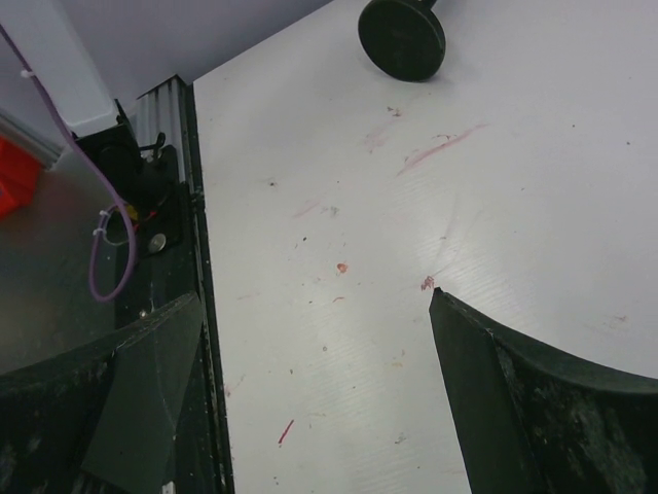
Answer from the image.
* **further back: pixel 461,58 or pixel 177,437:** pixel 461,58
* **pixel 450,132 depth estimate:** 17.8 in
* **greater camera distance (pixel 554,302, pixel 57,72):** pixel 57,72
